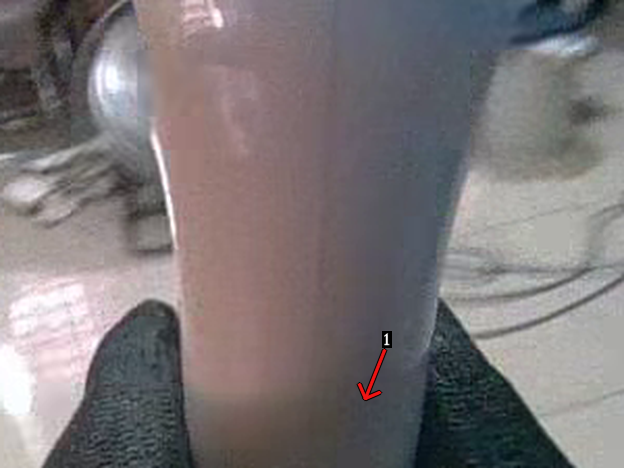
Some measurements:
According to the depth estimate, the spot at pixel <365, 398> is 0.06 meters from the camera.
